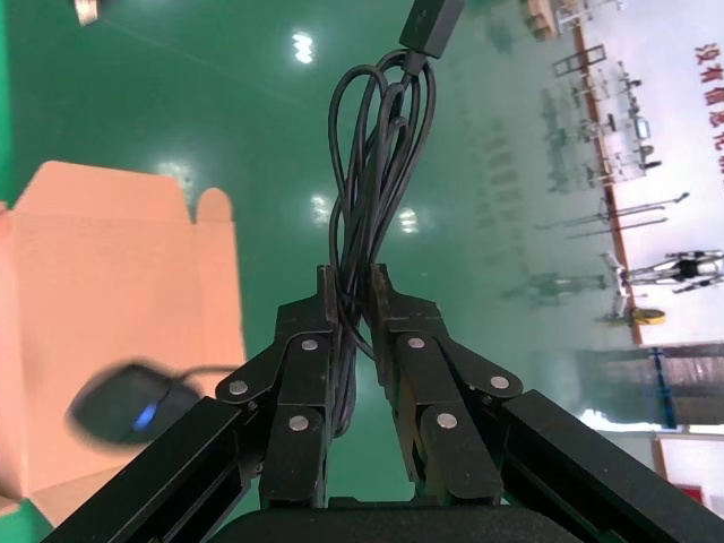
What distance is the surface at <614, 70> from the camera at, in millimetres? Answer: The surface at <614, 70> has a depth from the camera of 3887mm.
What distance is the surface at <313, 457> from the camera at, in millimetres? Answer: The surface at <313, 457> has a depth from the camera of 80mm.
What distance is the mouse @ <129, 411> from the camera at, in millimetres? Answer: The mouse @ <129, 411> has a depth from the camera of 434mm.
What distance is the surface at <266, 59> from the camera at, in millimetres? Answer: The surface at <266, 59> has a depth from the camera of 745mm.
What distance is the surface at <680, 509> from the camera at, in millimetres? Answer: The surface at <680, 509> has a depth from the camera of 75mm.
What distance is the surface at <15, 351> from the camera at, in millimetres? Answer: The surface at <15, 351> has a depth from the camera of 377mm.
